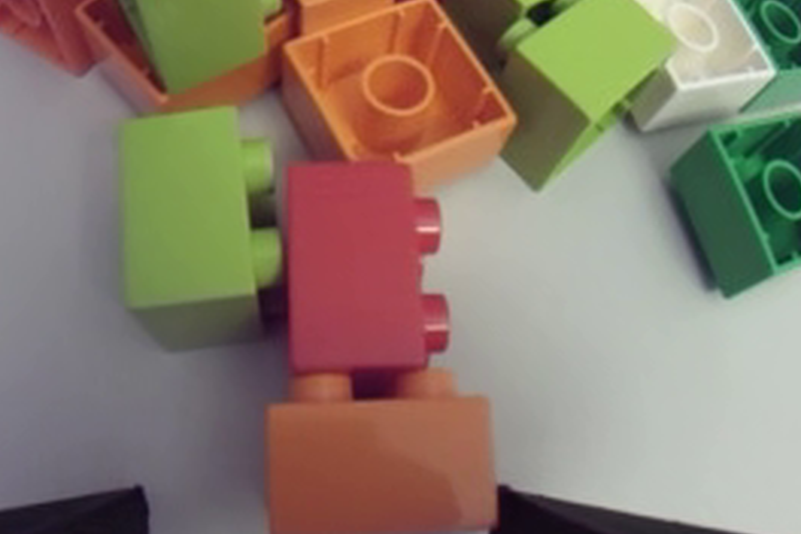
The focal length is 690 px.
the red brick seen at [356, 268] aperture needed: 2.0 cm
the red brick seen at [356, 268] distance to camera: 9.9 cm
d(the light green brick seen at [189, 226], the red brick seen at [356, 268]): 2.5 cm
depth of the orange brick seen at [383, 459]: 9.3 cm
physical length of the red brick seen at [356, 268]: 3.2 cm
